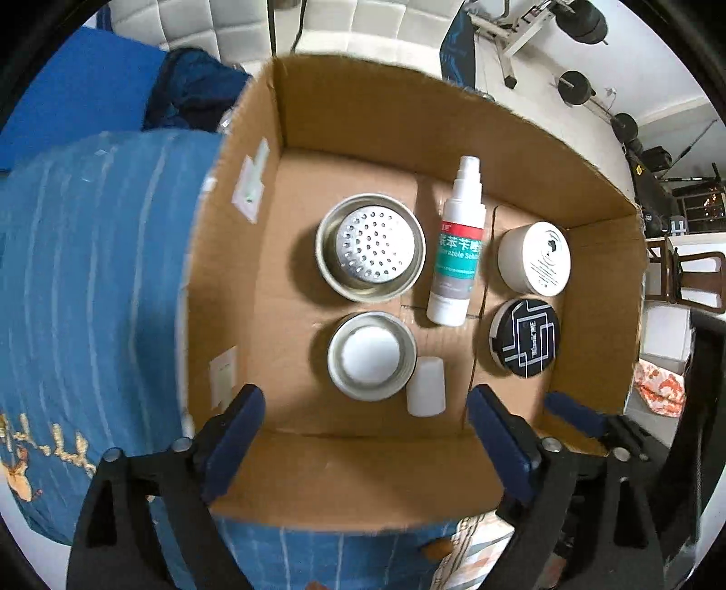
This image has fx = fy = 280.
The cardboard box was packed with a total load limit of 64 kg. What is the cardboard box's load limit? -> 64 kg
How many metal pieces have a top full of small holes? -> Just one
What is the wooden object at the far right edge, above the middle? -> It is a wooden chair.
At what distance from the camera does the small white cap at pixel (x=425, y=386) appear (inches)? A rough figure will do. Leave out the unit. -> 8
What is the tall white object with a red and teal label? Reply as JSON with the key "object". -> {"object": "spray bottle"}
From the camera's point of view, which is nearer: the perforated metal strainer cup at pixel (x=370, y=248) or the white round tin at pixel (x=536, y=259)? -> perforated metal strainer cup
